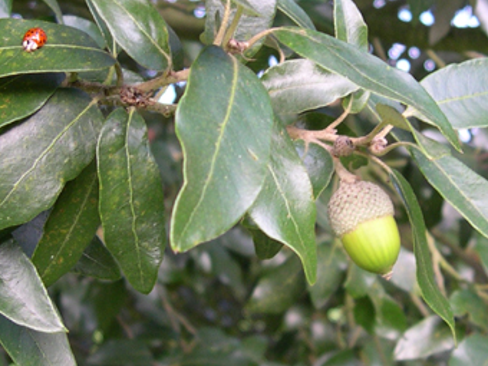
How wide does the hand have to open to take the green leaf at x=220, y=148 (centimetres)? 1.8 cm
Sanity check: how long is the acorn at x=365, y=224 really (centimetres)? 2.7 cm
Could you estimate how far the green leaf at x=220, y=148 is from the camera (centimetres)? 20.1 cm
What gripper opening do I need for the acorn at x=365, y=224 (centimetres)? 1.6 cm
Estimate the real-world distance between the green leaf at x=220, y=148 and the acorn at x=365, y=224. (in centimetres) 8.0 cm
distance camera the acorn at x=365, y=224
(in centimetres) 26.4 cm
